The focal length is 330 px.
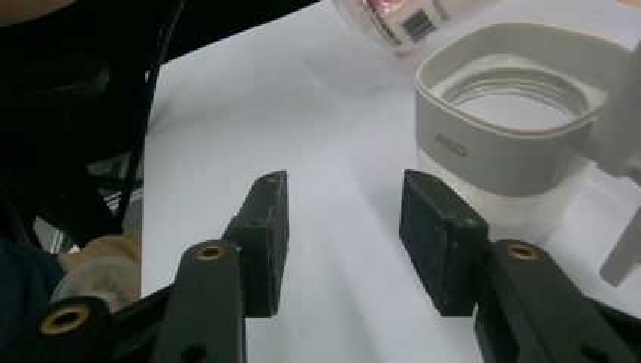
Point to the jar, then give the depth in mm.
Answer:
(496, 142), 126 mm

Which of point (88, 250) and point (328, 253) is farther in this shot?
point (88, 250)

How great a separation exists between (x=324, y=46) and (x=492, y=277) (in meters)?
0.397

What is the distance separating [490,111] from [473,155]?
0.158m

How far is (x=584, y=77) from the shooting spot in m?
0.147

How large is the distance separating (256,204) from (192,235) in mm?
200

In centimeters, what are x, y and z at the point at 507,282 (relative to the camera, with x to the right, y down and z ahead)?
(3.5, 1.9, 6.1)

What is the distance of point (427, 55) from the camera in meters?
0.344

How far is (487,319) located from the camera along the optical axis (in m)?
0.068

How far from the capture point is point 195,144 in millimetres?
345

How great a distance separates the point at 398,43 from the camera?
0.926ft

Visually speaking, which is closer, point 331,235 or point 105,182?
point 331,235

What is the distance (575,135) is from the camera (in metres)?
0.115

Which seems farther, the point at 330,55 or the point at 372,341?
the point at 330,55

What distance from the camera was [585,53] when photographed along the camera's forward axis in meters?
0.146

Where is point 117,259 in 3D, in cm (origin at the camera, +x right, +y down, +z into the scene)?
(-16.1, 6.2, 26.0)

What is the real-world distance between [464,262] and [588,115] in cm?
8.5

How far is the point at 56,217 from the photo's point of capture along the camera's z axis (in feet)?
1.398
